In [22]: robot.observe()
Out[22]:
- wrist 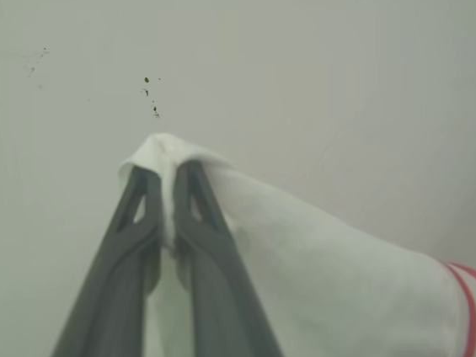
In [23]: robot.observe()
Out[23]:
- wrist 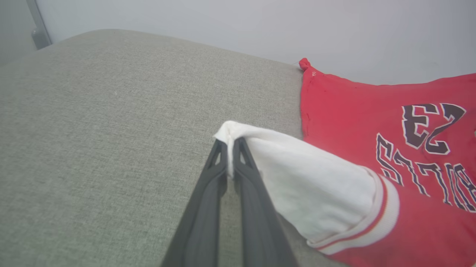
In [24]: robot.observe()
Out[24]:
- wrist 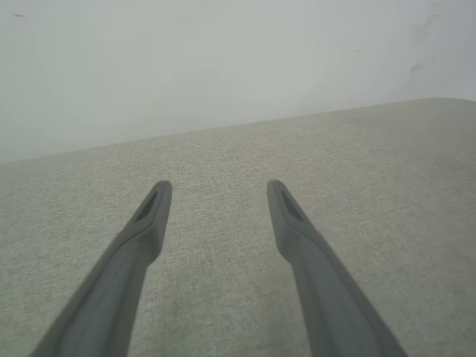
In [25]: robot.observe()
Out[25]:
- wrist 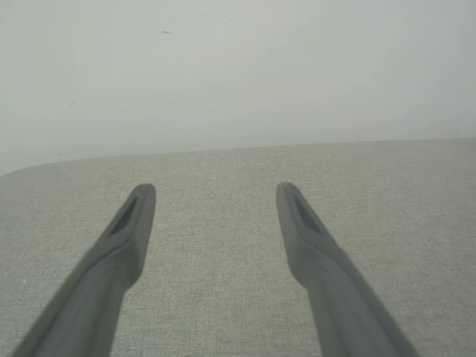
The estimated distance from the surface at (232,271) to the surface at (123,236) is 182 millimeters.
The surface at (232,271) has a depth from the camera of 253 millimeters.
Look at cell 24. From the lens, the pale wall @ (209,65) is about 455 millimeters away.
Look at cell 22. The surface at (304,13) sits 439 millimeters from the camera.
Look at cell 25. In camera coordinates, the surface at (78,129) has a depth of 623 millimeters.
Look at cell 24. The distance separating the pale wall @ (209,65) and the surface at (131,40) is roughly 142 millimeters.
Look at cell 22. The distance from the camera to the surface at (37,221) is 348 millimeters.
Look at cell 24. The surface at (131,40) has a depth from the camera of 391 millimeters.
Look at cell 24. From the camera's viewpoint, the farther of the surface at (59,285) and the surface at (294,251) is the surface at (59,285).
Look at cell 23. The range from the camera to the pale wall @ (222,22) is 518 millimeters.
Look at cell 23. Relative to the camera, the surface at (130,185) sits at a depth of 140 millimeters.
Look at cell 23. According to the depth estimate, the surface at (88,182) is 136 millimeters from the camera.
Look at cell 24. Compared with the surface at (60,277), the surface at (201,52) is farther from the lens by 289 millimeters.
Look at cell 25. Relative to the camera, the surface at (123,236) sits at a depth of 84 millimeters.
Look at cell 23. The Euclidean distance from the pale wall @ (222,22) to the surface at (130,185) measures 516 millimeters.
